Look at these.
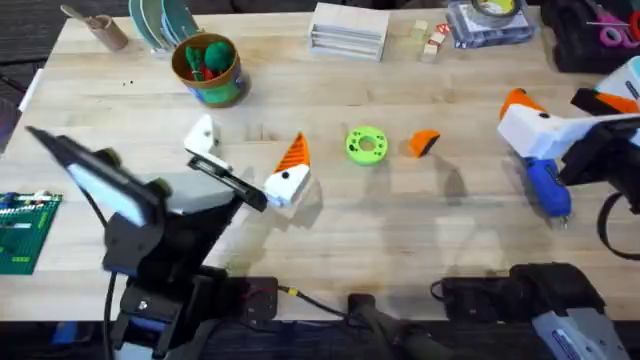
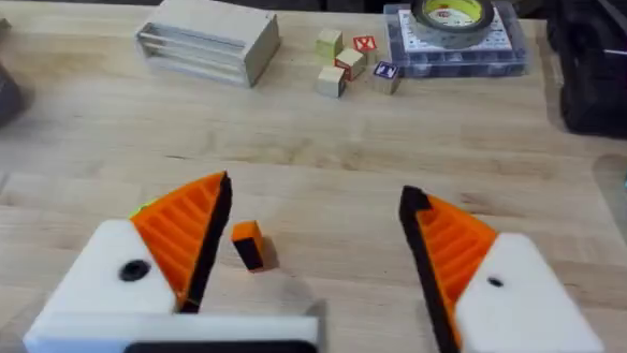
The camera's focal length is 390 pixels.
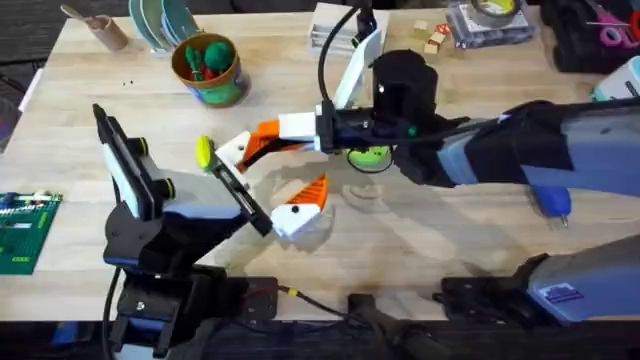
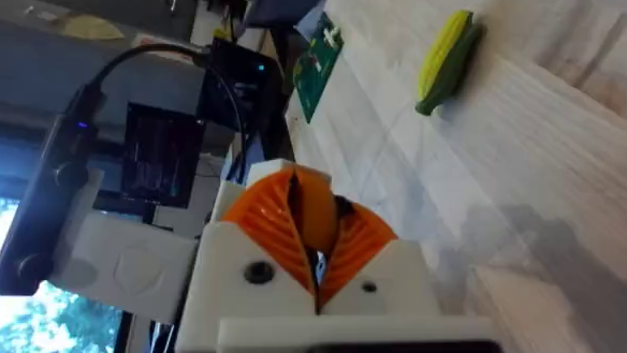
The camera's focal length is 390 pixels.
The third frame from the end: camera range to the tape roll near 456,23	0.568 metres.
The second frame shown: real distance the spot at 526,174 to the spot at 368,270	0.227 metres.
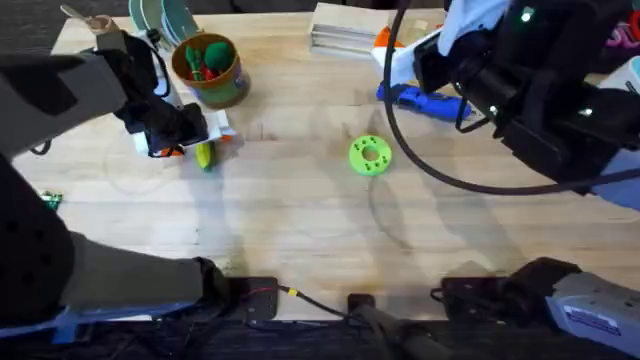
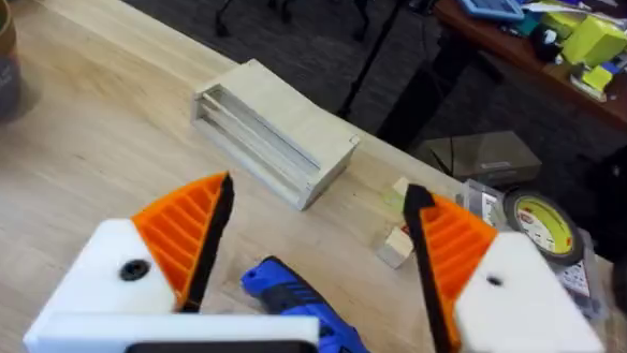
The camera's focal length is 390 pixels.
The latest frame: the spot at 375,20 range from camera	2.644 metres.
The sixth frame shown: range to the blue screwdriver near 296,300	0.339 metres.
